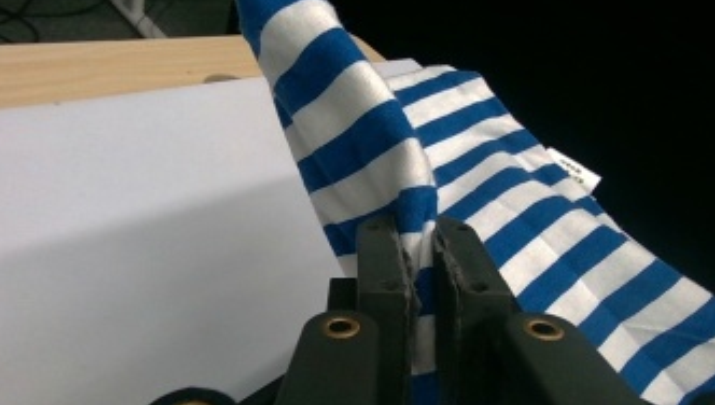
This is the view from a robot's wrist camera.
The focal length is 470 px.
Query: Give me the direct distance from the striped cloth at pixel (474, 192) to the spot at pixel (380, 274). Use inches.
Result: 3.6
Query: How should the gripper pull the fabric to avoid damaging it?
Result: Slowly and gently, without snagging
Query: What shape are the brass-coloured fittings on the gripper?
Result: Round, with a hole in the middle
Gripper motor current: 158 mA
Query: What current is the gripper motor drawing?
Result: 158 mA
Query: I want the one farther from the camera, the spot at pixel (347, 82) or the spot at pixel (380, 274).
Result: spot at pixel (347, 82)
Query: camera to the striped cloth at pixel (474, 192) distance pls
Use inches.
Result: 6.6
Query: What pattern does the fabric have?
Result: Blue and white stripes
